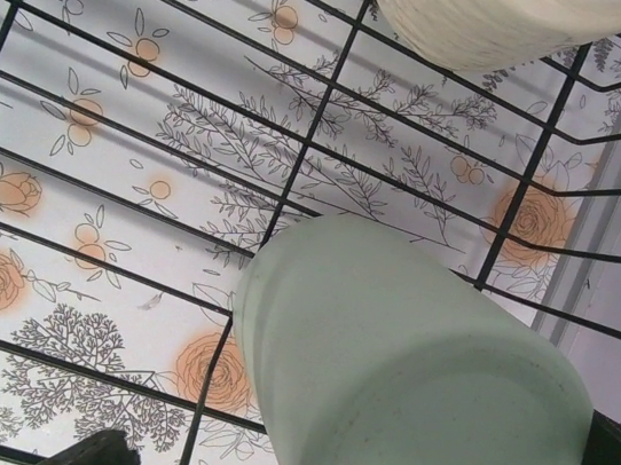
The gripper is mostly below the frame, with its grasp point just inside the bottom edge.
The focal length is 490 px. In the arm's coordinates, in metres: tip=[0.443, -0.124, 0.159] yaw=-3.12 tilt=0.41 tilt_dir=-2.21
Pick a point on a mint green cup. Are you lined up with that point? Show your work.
Mint green cup: pixel (413, 401)
Where the gripper would land: (371, 454)
Offset right in the picture ≈ 0.005 m
Offset up in the picture ≈ 0.014 m
Picture right, in the arm's axes = (cos(yaw), sin(yaw)) = (cos(-3.12), sin(-3.12)) = (-1.000, -0.022)
Picture up, in the arm's axes = (-sin(yaw), cos(yaw)) = (0.022, -1.000)
Move = offset right * picture right + offset up * picture up = 0.005 * (-1.000, -0.022) + 0.014 * (0.022, -1.000) = (-0.005, -0.014) m
New position = tip + move = (0.443, -0.124) + (-0.005, -0.014) = (0.438, -0.138) m
Length of the move = sqrt((-0.005)^2 + (-0.014)^2) = 0.015 m
Lined up (within 0.02 m)? 0.015 < 0.02, so yes
